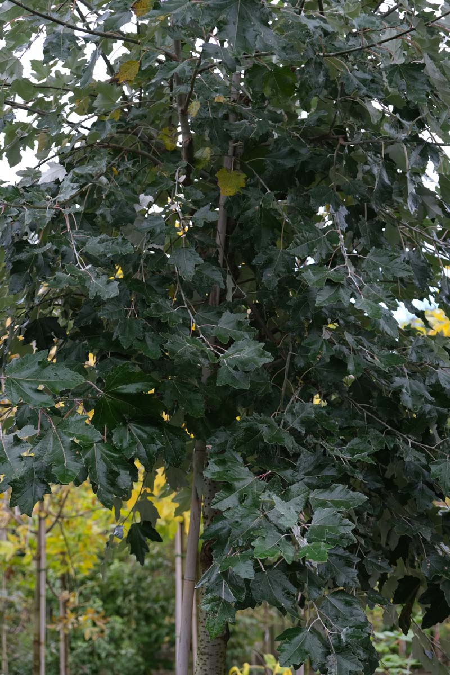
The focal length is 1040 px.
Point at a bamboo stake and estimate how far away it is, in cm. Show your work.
Position in the image: (178, 587)
Edges: (176, 660), (179, 522)
Size in pixels = sqrt((179 - 176)**2 + (660 - 522)**2) = 138 px
Physical size ~ 50.2 cm
Distance = focal length * physical size / size in pixels = 1040 * 50.2 / 138 = 378.3 cm
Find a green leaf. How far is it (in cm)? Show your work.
Position in the image: (37, 379)
Edges: (4, 381), (83, 377)
Size in pixels = sqrt((83 - 4)**2 + (381 - 377)**2) = 79 px
Physical size ~ 10.9 cm
Distance = focal length * physical size / size in pixels = 1040 * 10.9 / 79 = 143.5 cm
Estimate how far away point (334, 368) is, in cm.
172.4
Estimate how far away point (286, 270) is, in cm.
173.7
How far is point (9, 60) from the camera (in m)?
1.871
